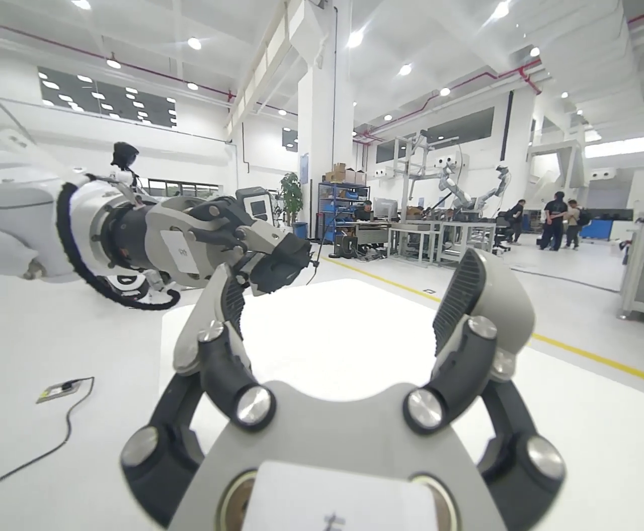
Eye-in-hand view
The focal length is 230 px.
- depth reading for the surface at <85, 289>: 234 centimetres
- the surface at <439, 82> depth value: 544 centimetres
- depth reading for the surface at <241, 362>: 7 centimetres
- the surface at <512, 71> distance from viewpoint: 470 centimetres
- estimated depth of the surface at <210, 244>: 16 centimetres
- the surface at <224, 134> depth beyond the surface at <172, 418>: 669 centimetres
